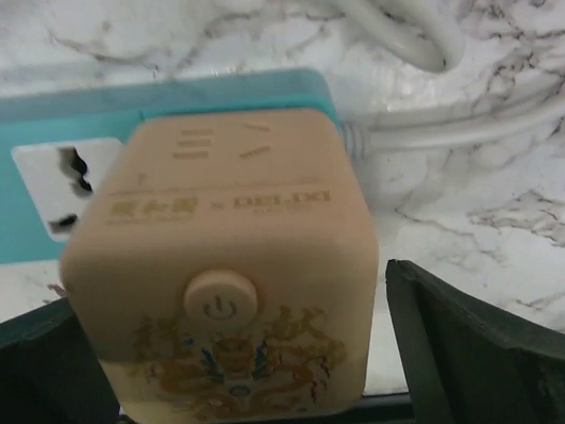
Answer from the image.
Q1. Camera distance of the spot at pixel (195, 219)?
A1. 71 millimeters.

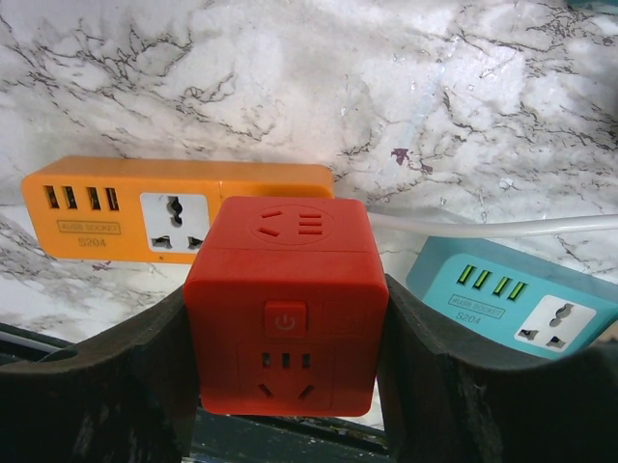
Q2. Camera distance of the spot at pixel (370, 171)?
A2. 210 millimeters.

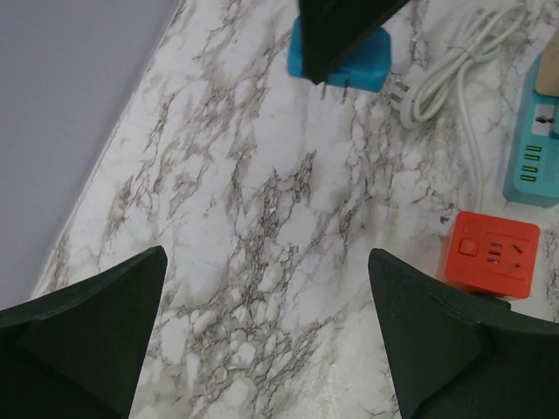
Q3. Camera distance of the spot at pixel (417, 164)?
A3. 391 millimeters.

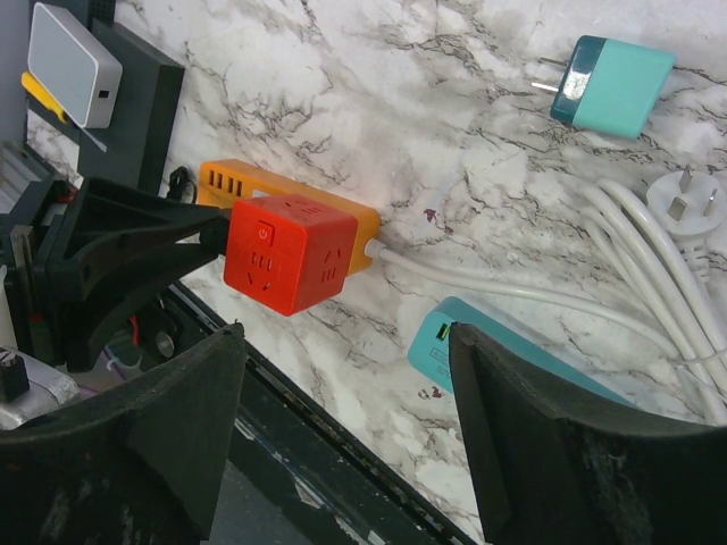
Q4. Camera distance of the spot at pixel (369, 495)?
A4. 406 millimeters.

